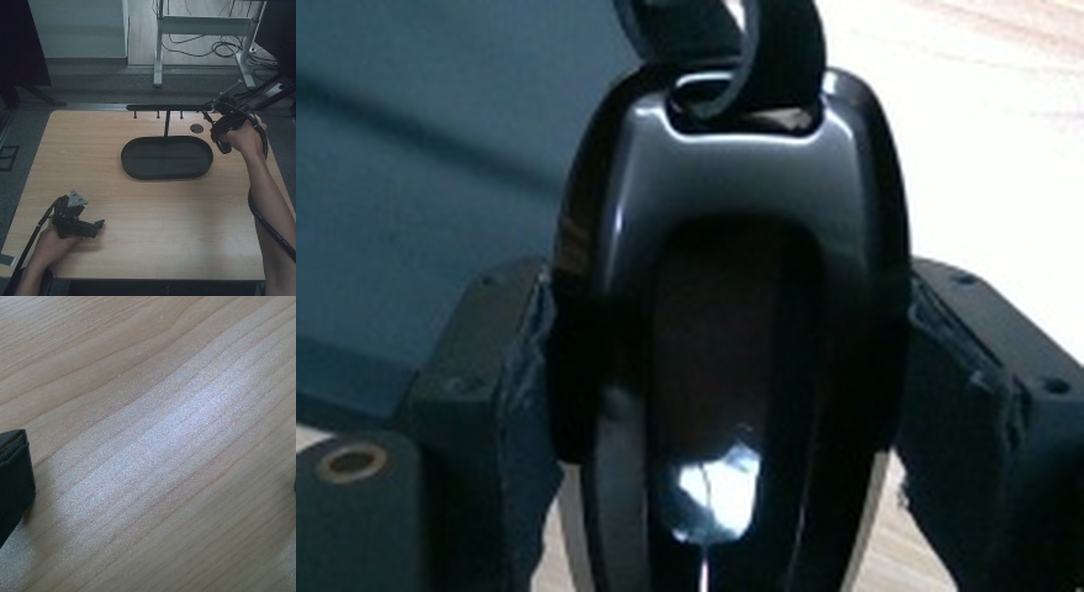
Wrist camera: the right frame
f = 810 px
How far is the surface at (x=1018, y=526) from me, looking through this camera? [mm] ~74mm
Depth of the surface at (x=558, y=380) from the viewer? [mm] ~91mm
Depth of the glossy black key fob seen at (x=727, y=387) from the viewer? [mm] ~90mm
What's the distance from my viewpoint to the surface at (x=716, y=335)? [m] ~0.088m
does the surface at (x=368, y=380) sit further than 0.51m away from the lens No
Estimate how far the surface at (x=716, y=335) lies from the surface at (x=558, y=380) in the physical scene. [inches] ~0.7in
